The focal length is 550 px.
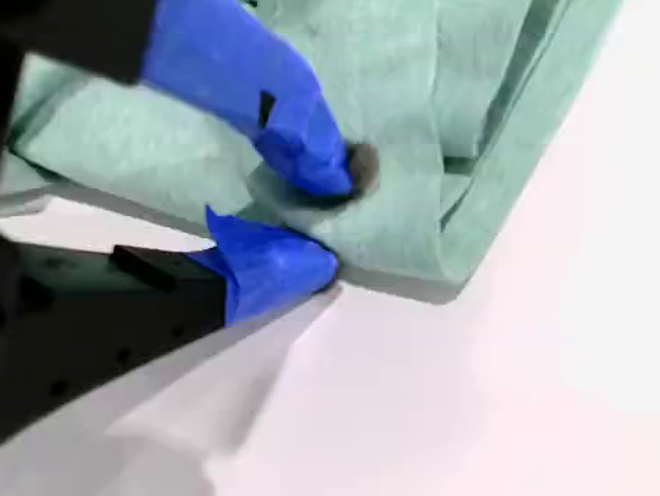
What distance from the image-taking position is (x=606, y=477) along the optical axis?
9.1cm

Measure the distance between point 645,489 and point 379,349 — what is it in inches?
2.20

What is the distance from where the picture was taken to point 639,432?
0.304 feet

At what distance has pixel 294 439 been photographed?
0.114 metres

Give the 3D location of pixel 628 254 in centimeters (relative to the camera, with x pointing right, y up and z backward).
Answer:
(6.1, -0.1, -10.8)

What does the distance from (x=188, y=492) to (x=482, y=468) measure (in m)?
0.063

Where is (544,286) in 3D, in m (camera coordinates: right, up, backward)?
(0.045, -0.008, -0.111)

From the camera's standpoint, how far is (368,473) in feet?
0.346

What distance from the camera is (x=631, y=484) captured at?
3.52 inches

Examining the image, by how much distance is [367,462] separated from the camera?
10.7cm

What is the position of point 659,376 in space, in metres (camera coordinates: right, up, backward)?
(0.061, -0.024, -0.096)

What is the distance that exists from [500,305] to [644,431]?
35mm

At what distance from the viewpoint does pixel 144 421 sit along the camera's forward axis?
12.8cm

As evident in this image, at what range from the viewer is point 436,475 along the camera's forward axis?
101 millimetres

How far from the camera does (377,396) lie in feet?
0.368

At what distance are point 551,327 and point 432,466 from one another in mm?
36
